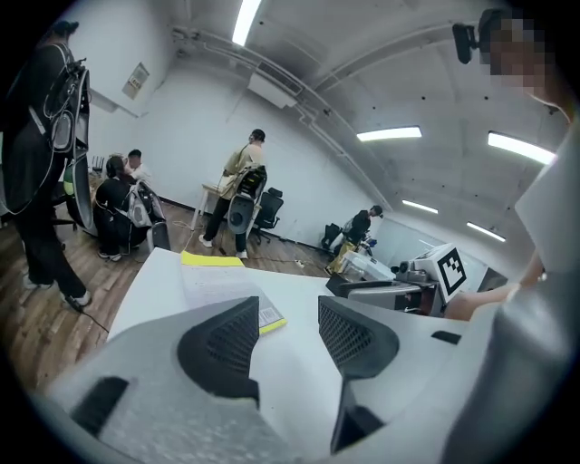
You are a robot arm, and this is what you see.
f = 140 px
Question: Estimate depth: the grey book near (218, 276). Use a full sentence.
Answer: The z-distance from the camera to the grey book near (218, 276) is 32 centimeters.

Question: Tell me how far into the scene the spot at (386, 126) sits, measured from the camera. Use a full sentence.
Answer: As far as I can tell, the spot at (386, 126) is 223 centimeters from the camera.

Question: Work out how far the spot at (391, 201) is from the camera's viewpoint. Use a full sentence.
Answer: The spot at (391, 201) has a depth from the camera of 487 centimeters.

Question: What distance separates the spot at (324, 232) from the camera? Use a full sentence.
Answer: The spot at (324, 232) has a depth from the camera of 436 centimeters.

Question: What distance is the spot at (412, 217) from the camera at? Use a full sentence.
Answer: The estimated depth of the spot at (412, 217) from the camera is 426 centimeters.

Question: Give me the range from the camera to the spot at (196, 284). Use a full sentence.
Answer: Relative to the camera, the spot at (196, 284) sits at a depth of 26 centimeters.

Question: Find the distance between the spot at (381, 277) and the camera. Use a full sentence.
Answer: Seen from the camera, the spot at (381, 277) lies at a depth of 162 centimeters.

